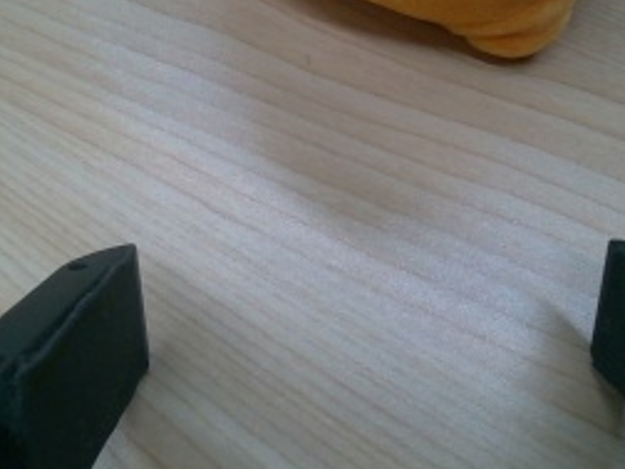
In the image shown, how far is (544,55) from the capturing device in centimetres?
13.8

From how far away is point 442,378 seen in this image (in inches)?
3.95

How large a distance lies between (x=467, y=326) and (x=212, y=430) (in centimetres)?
5.2

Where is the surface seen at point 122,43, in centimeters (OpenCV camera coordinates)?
(-5.0, -5.1, 14.3)

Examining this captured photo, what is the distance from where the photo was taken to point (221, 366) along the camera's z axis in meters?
0.102

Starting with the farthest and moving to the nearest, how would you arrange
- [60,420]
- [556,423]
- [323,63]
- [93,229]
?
[323,63]
[93,229]
[556,423]
[60,420]

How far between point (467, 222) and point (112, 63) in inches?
3.84

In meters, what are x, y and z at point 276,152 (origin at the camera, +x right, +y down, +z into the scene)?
(-0.008, -0.019, 0.125)

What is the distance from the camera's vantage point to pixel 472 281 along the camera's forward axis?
109 mm

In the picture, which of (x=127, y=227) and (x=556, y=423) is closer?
(x=556, y=423)

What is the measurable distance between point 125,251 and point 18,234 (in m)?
0.050

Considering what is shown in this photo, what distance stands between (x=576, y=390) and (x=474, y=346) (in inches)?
0.78

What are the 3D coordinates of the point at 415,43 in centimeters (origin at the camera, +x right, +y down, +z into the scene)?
(2.7, -5.0, 14.1)

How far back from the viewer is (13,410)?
5.5cm

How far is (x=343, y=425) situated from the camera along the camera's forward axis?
3.81 inches

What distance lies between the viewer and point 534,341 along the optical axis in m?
0.103

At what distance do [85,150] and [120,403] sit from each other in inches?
2.76

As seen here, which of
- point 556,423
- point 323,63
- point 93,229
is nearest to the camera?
point 556,423

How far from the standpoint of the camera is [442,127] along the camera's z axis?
12.8 centimetres

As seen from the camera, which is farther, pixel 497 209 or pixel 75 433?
pixel 497 209

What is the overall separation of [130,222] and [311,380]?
0.052 meters

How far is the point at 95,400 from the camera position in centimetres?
7.1

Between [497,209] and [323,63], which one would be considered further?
[323,63]
